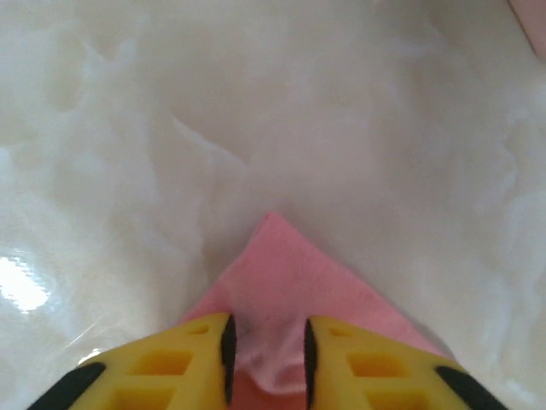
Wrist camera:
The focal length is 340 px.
From the viewpoint of this shot, is the table at column 19, row 286 under 200 mm away? Yes or no?
Yes
depth of the spot at column 29, row 41
About 81 mm.
How far off is the spot at column 87, row 311 from the table at column 19, row 286?
Around 18 mm.
Estimate the true distance between the spot at column 471, row 26 and the spot at column 21, row 283.
Somewhere around 143 mm.
Camera distance of the spot at column 87, row 311?
It's roughly 91 mm from the lens.
